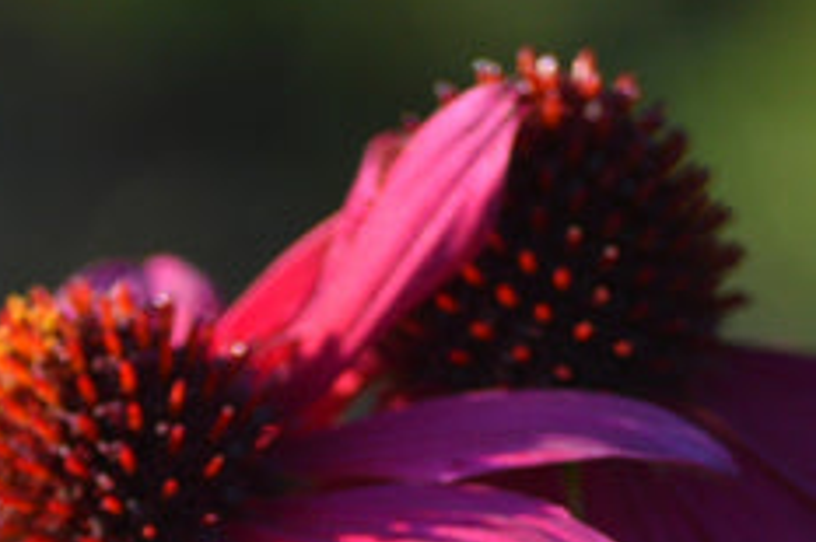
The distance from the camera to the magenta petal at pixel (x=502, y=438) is 337 millimeters.
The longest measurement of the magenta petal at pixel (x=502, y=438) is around 40 millimeters.
